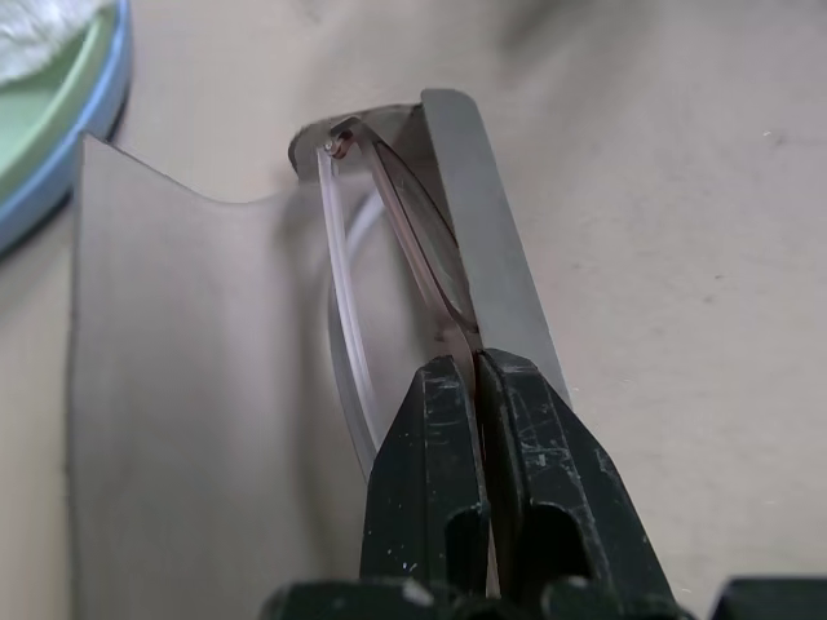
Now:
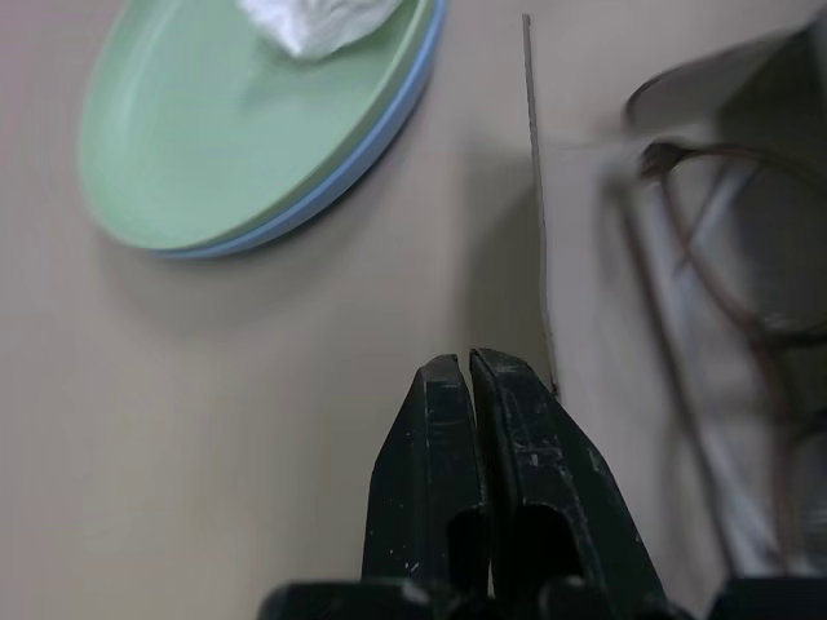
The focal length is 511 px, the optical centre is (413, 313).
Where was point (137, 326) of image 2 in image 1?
out of view
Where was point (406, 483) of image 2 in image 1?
on the gripper
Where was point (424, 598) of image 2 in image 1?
on the gripper
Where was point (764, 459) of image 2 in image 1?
hidden
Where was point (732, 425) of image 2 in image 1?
hidden
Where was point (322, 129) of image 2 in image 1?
out of view
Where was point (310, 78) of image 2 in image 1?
out of view
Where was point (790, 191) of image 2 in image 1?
[429, 217]
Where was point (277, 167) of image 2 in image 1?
out of view
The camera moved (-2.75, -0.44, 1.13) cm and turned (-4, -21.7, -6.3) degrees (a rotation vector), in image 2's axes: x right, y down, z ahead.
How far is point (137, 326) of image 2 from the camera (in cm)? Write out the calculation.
In image 1: out of view, so can't triangulate
Estimated depth ≈ 21.2 cm
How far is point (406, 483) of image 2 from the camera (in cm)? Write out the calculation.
In image 1: it moves with the camera, so can't triangulate
Estimated depth ≈ 6.5 cm
